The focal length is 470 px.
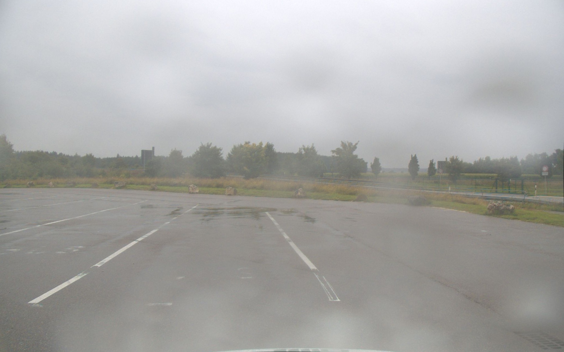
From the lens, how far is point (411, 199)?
81.4 ft

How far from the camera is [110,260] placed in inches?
334

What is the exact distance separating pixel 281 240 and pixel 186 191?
29.8m

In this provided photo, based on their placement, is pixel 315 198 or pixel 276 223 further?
pixel 315 198

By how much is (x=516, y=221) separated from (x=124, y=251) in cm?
1194

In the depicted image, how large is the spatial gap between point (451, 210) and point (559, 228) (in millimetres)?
6953

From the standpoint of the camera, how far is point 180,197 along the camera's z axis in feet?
109

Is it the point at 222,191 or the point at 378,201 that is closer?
the point at 378,201

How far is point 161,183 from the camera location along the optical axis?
46568mm

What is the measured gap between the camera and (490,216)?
17306mm

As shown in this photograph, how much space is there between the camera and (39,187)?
186 ft

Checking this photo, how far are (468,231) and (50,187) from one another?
2078 inches

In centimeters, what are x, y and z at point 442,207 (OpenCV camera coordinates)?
(720, 153, 2189)

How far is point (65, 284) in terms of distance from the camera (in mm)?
6507

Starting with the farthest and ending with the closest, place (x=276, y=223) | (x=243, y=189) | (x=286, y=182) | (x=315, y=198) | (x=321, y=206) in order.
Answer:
(x=286, y=182), (x=243, y=189), (x=315, y=198), (x=321, y=206), (x=276, y=223)

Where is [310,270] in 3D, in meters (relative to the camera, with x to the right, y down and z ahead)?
(0.39, 1.50, 7.71)

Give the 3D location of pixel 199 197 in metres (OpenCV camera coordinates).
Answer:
(-6.09, 1.62, 33.15)

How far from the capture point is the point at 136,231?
42.6 ft

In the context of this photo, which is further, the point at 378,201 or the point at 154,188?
the point at 154,188

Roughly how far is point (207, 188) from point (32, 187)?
99.8 feet

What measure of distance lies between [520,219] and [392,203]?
930 cm

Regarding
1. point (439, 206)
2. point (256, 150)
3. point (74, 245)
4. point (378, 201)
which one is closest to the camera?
point (74, 245)

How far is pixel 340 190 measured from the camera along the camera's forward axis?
33.2 meters
